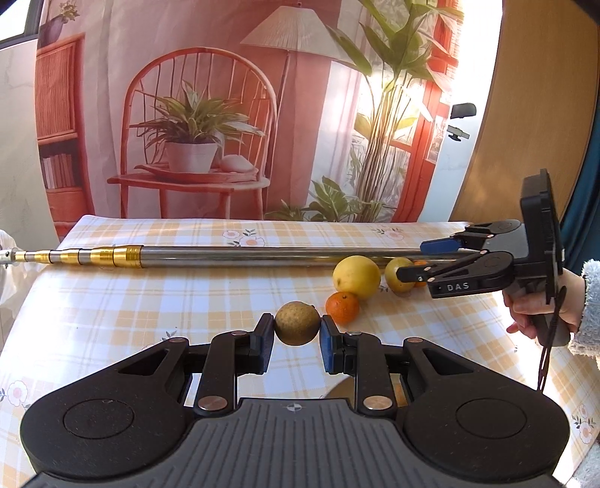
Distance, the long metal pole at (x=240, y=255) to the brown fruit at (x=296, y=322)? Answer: Roughly 0.238 m in a straight line.
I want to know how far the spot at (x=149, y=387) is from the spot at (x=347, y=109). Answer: That's roughly 0.751 m.
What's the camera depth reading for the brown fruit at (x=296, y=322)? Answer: About 0.130 m.
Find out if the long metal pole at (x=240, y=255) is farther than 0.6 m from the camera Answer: no
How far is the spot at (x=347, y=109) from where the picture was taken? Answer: 0.662 m.
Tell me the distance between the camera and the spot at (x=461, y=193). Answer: I'd say 0.677 m.
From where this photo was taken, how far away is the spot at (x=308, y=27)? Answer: Depth: 0.519 m.
